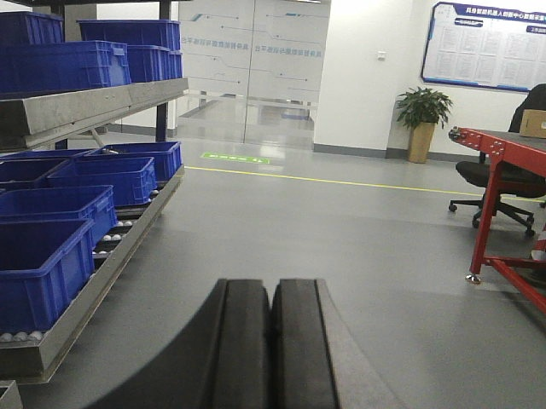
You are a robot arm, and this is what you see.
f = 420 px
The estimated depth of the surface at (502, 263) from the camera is 2.20 m.
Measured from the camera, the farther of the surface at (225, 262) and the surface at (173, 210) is the surface at (173, 210).
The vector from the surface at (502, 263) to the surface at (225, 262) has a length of 1.44 m.
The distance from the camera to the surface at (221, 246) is 2.39 m.
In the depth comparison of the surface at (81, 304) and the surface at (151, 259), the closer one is the surface at (81, 304).
